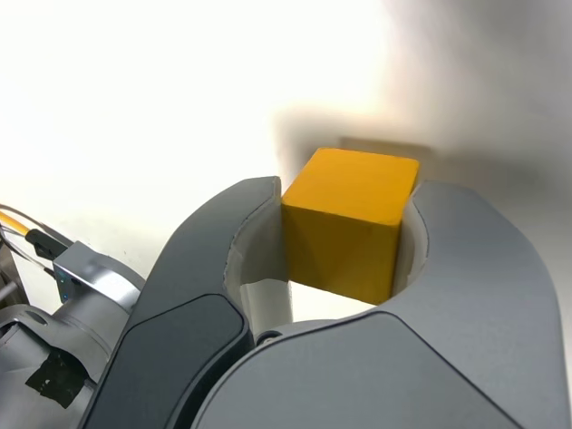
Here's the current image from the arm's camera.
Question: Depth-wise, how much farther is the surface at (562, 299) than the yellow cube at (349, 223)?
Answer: approx. 6 cm

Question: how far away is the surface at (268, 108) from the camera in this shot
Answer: approx. 17 cm

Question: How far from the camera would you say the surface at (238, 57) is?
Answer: approx. 16 cm

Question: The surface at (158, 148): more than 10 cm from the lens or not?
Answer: yes

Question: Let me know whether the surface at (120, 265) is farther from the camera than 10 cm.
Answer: yes

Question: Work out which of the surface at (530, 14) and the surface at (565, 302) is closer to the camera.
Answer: the surface at (530, 14)

